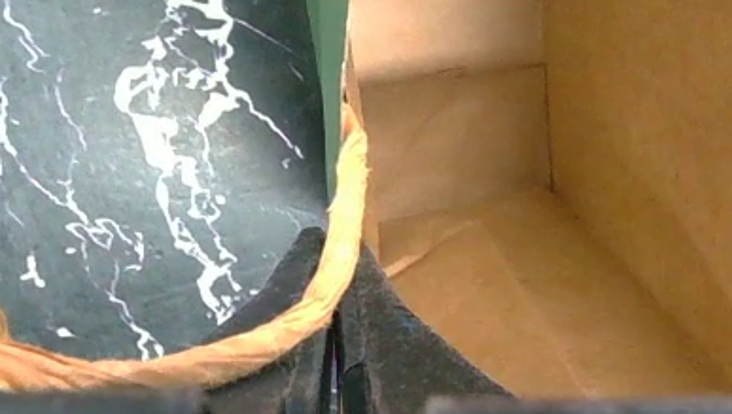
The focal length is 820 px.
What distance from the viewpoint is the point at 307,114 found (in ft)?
1.258

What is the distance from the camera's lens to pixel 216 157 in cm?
38.0

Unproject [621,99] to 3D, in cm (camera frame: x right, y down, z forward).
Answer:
(9.8, -4.2, 31.4)

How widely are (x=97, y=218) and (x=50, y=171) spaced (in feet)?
0.101

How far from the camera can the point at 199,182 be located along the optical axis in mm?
382

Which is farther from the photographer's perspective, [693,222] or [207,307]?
[207,307]

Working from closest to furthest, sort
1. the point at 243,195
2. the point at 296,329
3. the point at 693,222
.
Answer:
the point at 296,329 < the point at 693,222 < the point at 243,195

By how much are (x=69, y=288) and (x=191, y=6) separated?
14.4 centimetres

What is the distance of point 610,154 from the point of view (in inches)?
13.09

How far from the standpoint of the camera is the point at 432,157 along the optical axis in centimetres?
39.3

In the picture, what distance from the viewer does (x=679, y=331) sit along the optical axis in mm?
292

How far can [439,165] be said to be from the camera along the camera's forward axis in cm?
39.5

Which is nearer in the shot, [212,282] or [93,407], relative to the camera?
[93,407]

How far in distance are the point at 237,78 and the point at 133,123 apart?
5.1 centimetres

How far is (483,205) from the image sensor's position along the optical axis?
401 millimetres

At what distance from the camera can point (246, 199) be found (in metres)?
0.392

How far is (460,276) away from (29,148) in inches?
7.69

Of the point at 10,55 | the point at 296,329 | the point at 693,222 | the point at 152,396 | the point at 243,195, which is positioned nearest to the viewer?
the point at 152,396

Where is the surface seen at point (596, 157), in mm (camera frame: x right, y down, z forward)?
(98, -21, 348)

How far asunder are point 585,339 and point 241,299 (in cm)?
18.0

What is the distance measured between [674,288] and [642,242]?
26 mm

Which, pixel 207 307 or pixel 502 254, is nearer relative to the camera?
pixel 502 254

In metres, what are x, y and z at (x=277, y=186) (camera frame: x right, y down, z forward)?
(-0.043, -0.010, 0.393)
